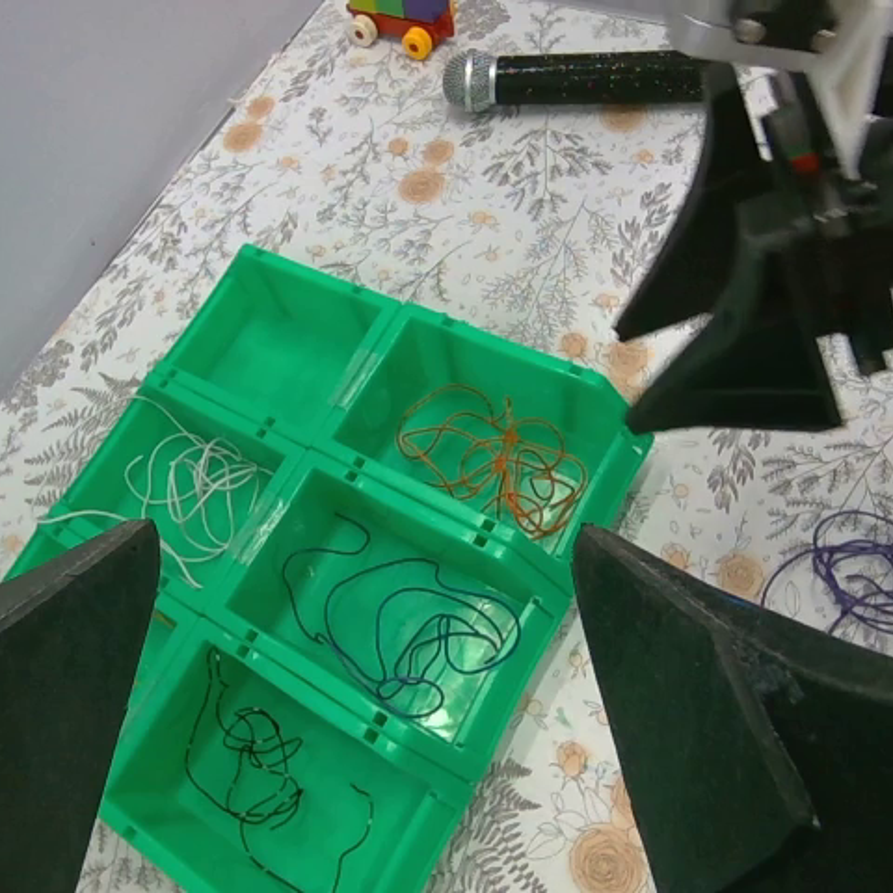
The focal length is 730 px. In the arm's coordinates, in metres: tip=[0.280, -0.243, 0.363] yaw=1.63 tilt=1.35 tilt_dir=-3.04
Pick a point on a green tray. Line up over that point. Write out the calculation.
Green tray: pixel (153, 804)
Spot straight below the gripper: (479, 718)
Gap right in the picture: about -0.194 m
Gap up in the picture: about -0.045 m
Picture right, in the arm's axes = (cos(yaw), sin(yaw)) = (cos(1.63), sin(1.63)) = (-0.059, 0.998)
Picture up, in the arm's axes = (-sin(yaw), cos(yaw)) = (-0.998, -0.059)
Move = gap right * picture right + gap up * picture up = -0.194 * (-0.059, 0.998) + (-0.045) * (-0.998, -0.059) = (0.056, -0.191) m
New position = tip + move = (0.280, -0.243) + (0.056, -0.191) = (0.336, -0.434) m
Distance to move = sqrt(0.056^2 + (-0.191)^2) = 0.199 m
Lined up to begin with (within 0.02 m)? 0.199 >= 0.02, so no
